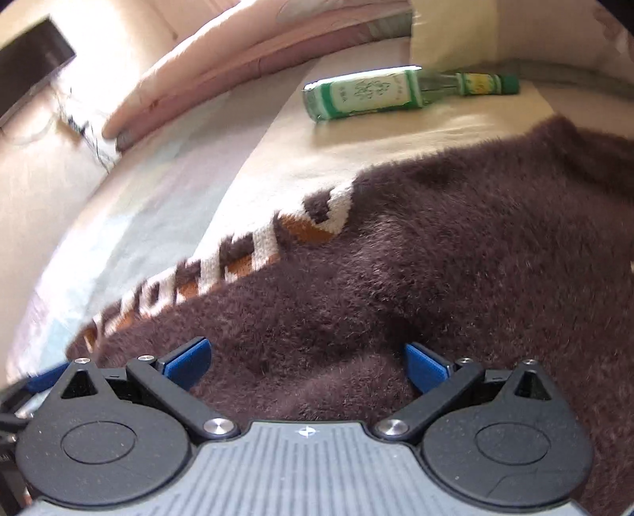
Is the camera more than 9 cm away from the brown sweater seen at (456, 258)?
yep

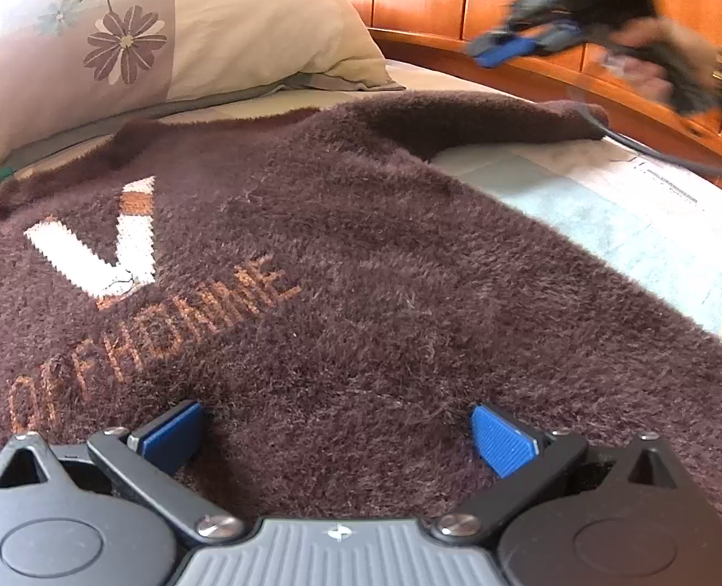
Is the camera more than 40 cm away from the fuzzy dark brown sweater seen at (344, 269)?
nope

